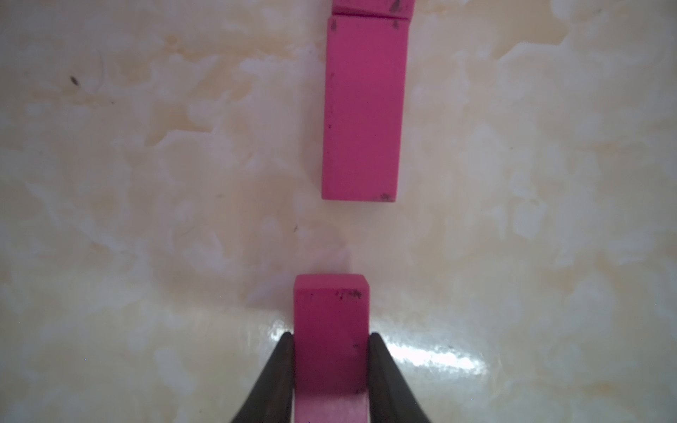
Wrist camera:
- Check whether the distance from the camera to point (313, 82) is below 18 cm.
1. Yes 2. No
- 1
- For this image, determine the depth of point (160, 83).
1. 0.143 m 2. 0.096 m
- 2
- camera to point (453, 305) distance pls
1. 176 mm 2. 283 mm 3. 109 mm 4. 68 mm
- 3
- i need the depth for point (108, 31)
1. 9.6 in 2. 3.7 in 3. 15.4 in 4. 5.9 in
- 2
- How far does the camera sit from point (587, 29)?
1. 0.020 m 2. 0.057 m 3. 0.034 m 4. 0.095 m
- 4
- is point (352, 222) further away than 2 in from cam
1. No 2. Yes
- 2
